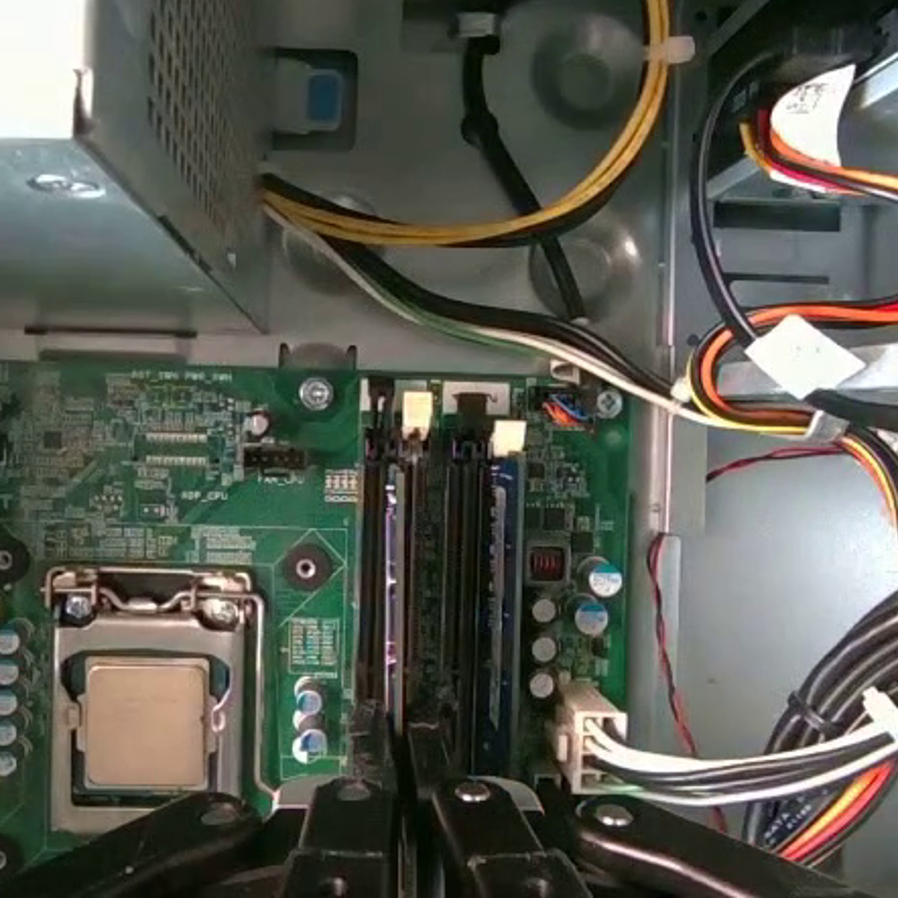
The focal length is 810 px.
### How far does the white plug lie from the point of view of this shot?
178 mm

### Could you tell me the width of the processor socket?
31 mm

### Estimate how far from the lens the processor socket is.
193 mm

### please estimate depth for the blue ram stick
186 mm

